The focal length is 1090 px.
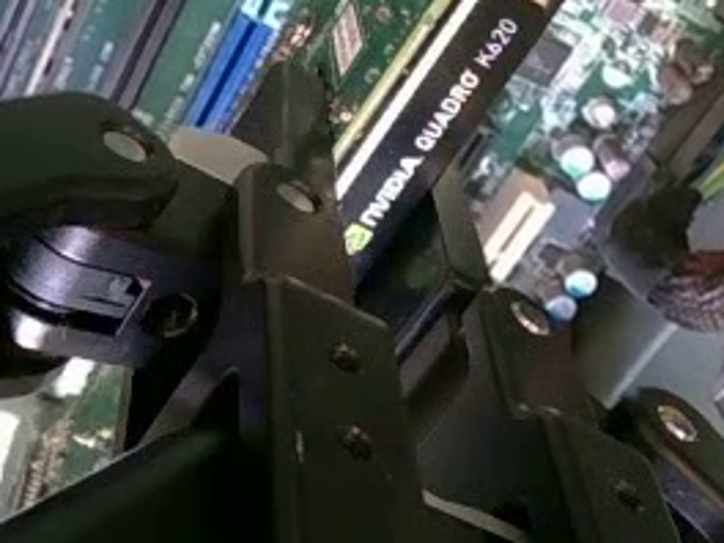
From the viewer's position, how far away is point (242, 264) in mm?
104

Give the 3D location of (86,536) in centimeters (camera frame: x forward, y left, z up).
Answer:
(7.2, 1.8, -1.7)

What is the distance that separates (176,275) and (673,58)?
18.5 centimetres

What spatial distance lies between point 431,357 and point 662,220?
0.113m

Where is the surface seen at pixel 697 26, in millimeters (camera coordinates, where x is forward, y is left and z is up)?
(260, -80, 59)

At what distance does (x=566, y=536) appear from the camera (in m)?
0.091

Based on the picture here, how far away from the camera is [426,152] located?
0.443 ft

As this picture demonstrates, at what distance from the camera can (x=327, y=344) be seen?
0.315 ft

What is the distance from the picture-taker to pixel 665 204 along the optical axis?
0.756 ft

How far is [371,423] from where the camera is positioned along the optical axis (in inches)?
3.51

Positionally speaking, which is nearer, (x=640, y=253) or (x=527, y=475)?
(x=527, y=475)

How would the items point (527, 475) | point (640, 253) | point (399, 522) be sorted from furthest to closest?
point (640, 253) → point (527, 475) → point (399, 522)

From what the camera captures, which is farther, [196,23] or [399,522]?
[196,23]

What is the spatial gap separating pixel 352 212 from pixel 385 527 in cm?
6.5

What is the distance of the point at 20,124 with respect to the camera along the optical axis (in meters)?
0.101

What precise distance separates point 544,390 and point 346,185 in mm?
37

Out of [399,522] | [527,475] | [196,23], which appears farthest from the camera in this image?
[196,23]

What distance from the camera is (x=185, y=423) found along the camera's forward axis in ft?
0.336

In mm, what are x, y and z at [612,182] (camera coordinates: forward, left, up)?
(275, -63, 23)

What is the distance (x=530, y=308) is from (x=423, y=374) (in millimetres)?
16

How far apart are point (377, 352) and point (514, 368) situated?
0.081ft

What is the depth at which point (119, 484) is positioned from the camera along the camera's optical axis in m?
0.079
